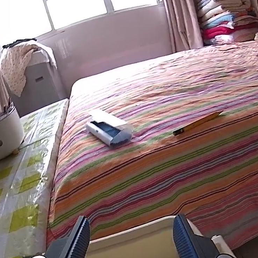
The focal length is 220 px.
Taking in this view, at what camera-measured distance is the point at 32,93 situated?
2.10 meters

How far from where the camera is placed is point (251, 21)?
6.491ft

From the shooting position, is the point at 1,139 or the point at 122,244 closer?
the point at 122,244

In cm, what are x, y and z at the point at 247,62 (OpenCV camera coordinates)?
(54.3, -33.1, 86.5)

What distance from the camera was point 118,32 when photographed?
264.6 cm

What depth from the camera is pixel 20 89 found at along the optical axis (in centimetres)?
200.5

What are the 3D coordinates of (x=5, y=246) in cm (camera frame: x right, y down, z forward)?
(-18.8, 16.6, 24.5)

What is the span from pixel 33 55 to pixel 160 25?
169.2 centimetres

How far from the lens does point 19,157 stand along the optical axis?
55.1 cm

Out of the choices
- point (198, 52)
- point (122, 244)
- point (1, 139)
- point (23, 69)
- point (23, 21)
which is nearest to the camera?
point (122, 244)

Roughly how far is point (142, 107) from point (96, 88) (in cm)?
54.8

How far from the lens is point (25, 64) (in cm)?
197.0

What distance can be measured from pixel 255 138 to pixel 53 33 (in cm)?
271.8

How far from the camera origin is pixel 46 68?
82.13 inches

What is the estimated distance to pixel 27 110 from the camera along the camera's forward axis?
2.12 meters

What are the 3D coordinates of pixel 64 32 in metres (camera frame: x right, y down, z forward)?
(-0.817, -1.271, 2.500)

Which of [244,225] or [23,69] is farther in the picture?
[23,69]

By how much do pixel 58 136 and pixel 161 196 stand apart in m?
0.39

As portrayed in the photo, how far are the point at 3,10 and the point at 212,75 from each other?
2.82m

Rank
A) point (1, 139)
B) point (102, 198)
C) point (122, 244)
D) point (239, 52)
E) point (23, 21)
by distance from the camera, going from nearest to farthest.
point (122, 244) < point (102, 198) < point (1, 139) < point (239, 52) < point (23, 21)

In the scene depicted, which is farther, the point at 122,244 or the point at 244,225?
the point at 244,225

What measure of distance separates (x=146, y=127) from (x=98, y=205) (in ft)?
0.63

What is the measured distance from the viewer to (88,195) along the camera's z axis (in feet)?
1.15
